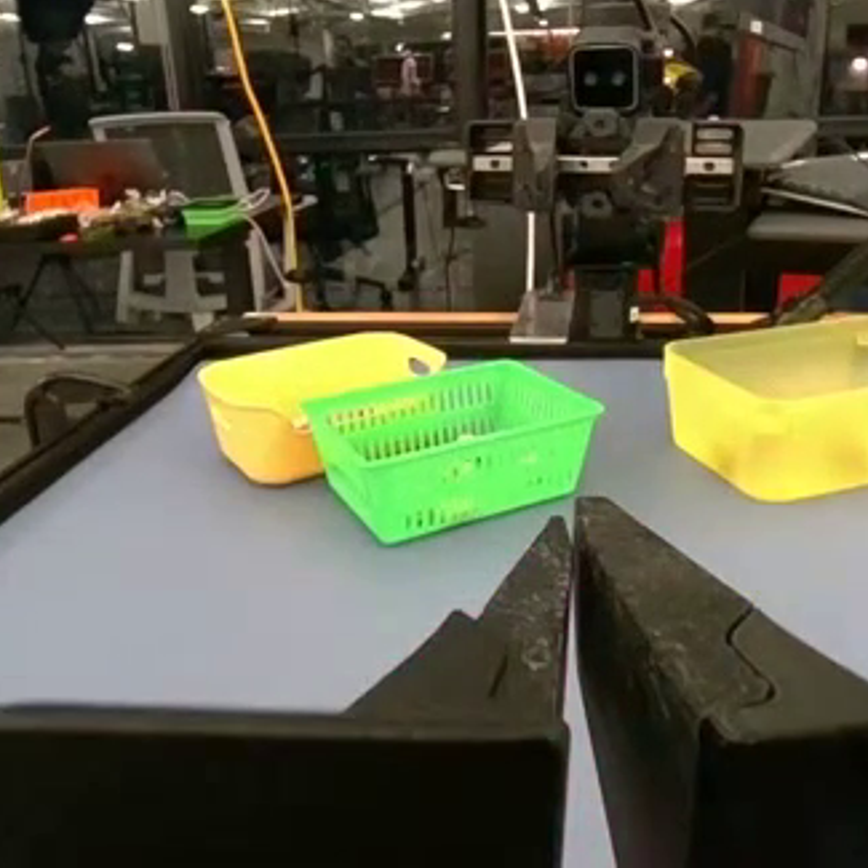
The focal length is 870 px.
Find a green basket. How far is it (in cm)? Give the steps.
Position in the image: (436, 455)
Edges: (328, 477), (599, 416)
Apparent span = √((599 − 328)² + (477 − 416)²) = 278 px
Actual span ≈ 15.7 cm
Distance = focal length × actual span ÷ apparent span = 870 × 15.7 ÷ 278 = 49.1 cm
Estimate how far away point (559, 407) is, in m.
0.52
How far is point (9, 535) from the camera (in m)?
0.46
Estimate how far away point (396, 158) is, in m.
2.98
